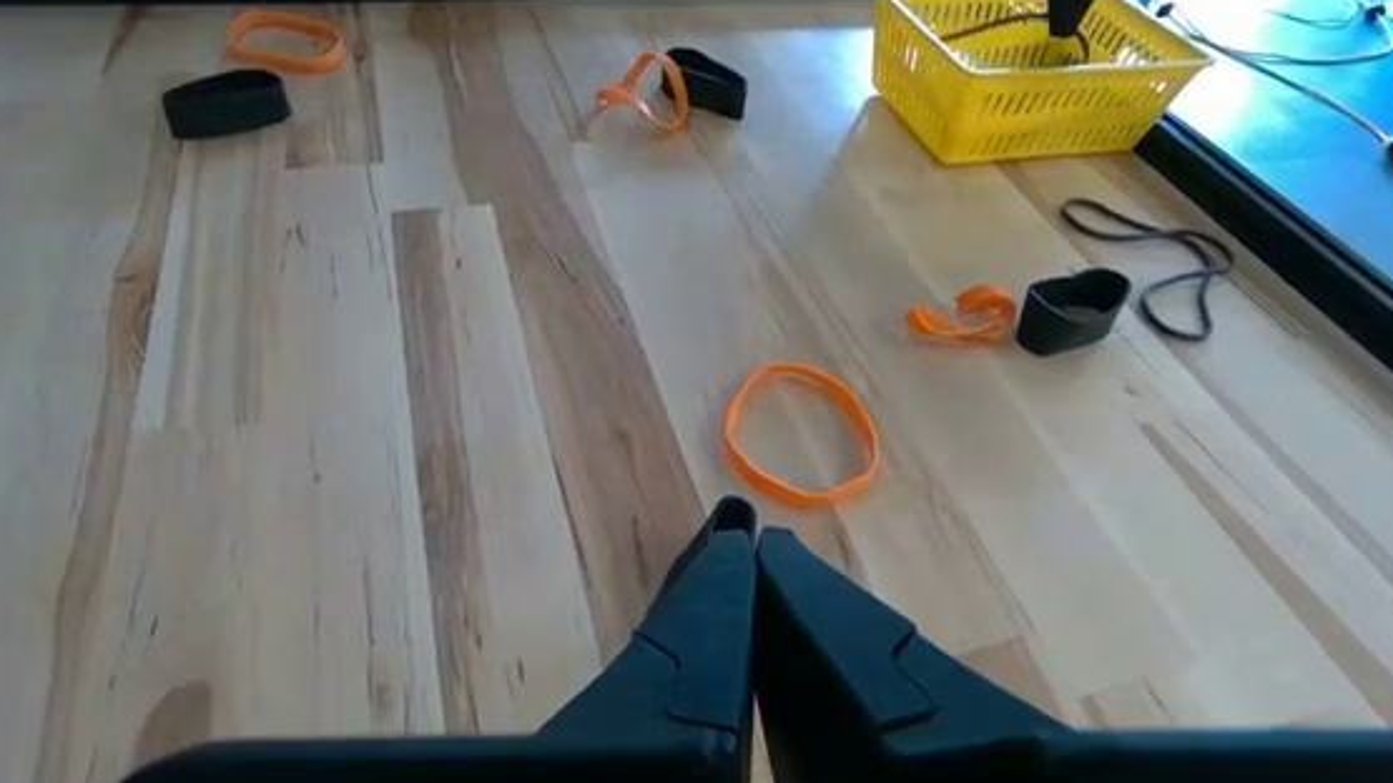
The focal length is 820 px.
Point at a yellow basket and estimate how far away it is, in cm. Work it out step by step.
Position in the image: (987, 96)
Endpoints: (873, 71), (1205, 65)
Apparent size = √((1205 − 873)² + (71 − 65)²) = 332 px
Actual size ≈ 16.7 cm
Depth = focal length × actual size ÷ apparent size = 820 × 16.7 ÷ 332 = 41.2 cm
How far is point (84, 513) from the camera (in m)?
0.24
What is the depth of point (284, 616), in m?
0.23
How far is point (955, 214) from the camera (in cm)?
40.0
